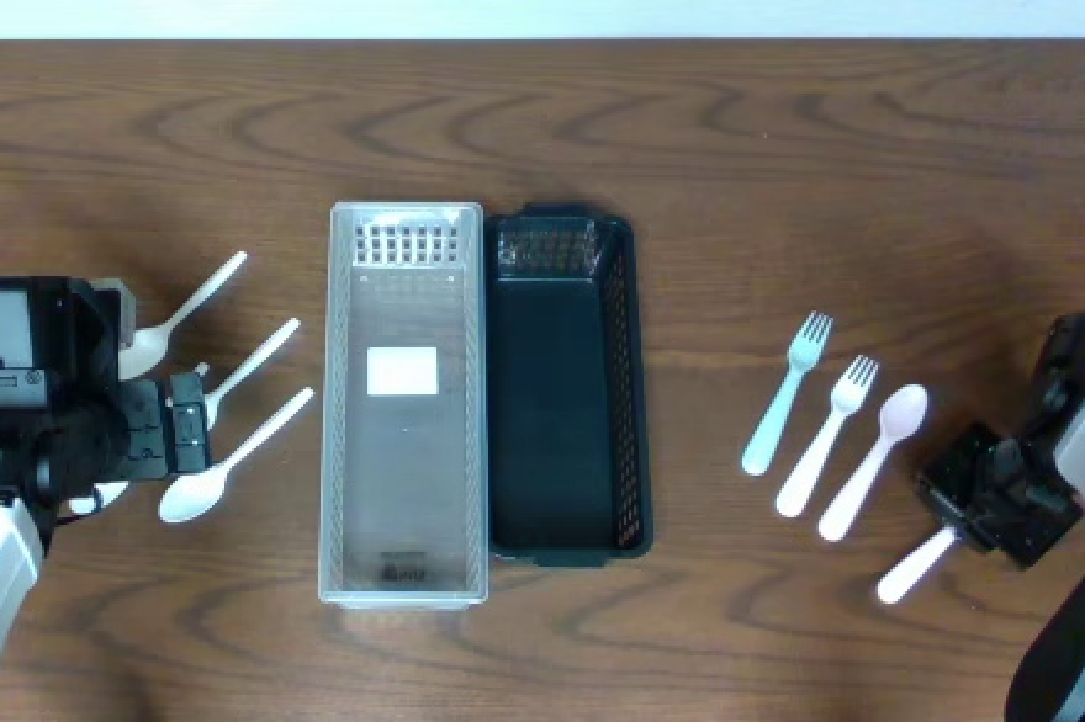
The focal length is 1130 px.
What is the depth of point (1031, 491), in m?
0.739
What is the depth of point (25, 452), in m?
0.537
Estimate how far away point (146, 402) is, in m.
0.711
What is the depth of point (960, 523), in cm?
83.3
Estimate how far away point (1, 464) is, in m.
0.532
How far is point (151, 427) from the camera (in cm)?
71.3
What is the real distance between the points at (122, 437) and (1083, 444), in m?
0.561
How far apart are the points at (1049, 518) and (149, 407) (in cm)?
64.2
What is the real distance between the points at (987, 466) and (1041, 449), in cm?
11.1
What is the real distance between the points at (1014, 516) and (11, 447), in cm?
66.4
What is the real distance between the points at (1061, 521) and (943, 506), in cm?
7.9
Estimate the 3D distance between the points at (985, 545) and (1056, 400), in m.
0.199
